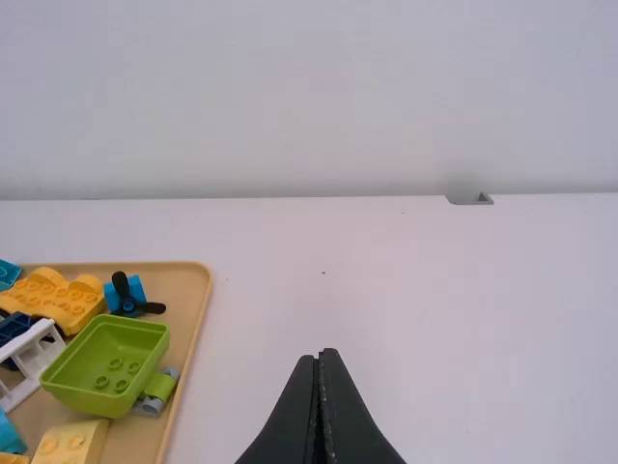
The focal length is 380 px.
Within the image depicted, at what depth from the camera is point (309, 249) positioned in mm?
455

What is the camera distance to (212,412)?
0.924 ft

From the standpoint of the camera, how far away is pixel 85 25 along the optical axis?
456 mm

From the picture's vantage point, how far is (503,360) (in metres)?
0.322

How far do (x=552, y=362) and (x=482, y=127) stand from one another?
1.153 ft

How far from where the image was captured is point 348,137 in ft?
1.800

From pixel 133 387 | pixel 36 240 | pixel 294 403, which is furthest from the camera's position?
pixel 36 240

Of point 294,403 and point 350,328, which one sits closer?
point 294,403

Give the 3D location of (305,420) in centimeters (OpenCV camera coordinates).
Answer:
(-0.2, 3.0, 6.2)

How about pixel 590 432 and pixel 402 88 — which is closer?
pixel 590 432

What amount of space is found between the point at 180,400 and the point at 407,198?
411 mm

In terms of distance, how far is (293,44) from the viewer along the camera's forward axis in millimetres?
479

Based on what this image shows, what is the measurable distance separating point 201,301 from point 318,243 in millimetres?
160

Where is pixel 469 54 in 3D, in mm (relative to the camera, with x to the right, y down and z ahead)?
(201, -239, 493)

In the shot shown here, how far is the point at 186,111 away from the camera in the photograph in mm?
518

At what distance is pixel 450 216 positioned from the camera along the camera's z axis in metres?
0.525

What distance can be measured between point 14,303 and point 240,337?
0.202 m
